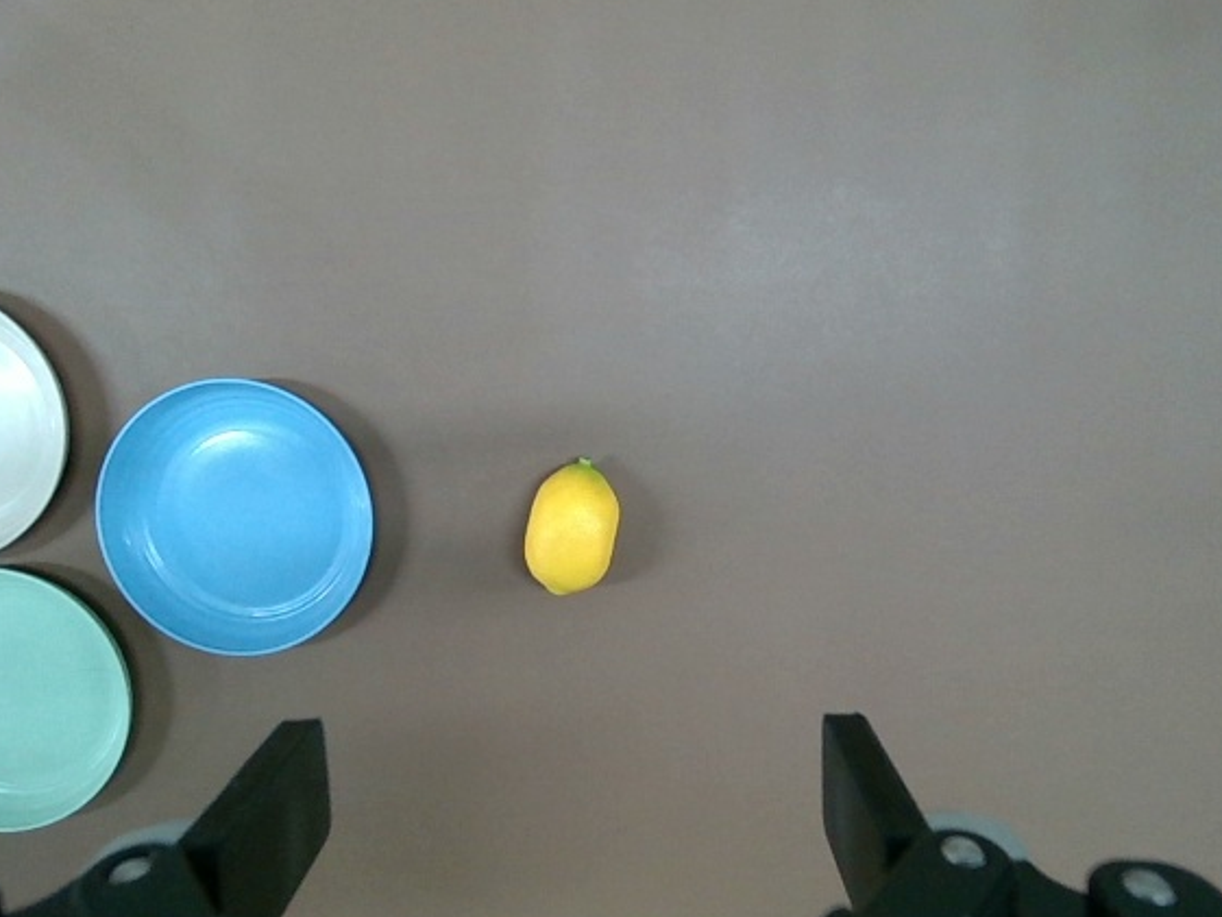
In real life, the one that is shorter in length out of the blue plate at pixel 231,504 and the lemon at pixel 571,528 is the lemon.
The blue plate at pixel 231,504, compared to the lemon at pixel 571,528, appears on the left side in the image.
